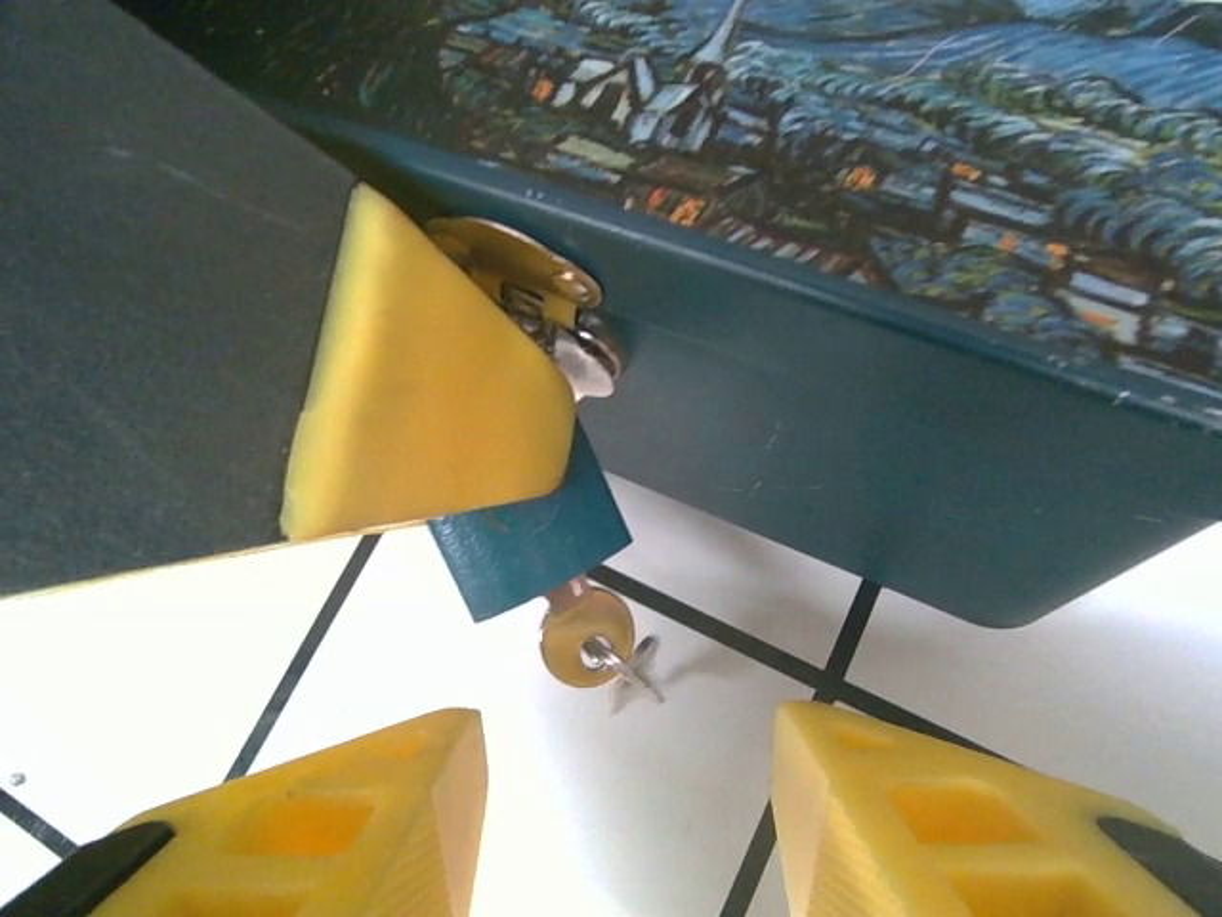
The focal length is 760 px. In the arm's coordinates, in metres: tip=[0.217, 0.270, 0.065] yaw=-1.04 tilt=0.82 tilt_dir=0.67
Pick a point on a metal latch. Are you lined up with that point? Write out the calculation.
Metal latch: at (554, 300)
Going straight down, the gripper lands at: (670, 743)
Gap right in the image: about -0.005 m
Gap up in the image: about 0.051 m
Image right, in the arm's axes = (cos(yaw), sin(yaw)) = (cos(-1.04), sin(-1.04)) = (0.506, -0.862)
Image up, in the arm's axes = (-sin(yaw), cos(yaw)) = (0.862, 0.506)
Move = gap right * image right + gap up * image up = -0.005 * (0.506, -0.862) + 0.051 * (0.862, 0.506) = (0.041, 0.030) m
New position = tip + move = (0.217, 0.270) + (0.041, 0.030) = (0.258, 0.300) m
Length of the move = sqrt(0.041^2 + 0.030^2) = 0.051 m
Lined up (within 0.02 m)? 0.051 >= 0.02, so no
